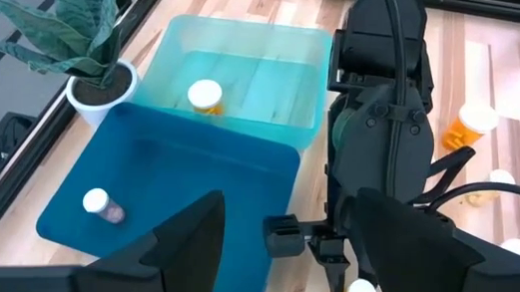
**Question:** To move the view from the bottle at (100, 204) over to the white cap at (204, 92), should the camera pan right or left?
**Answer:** right

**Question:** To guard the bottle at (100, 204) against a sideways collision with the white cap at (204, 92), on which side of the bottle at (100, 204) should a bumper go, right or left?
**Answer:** right

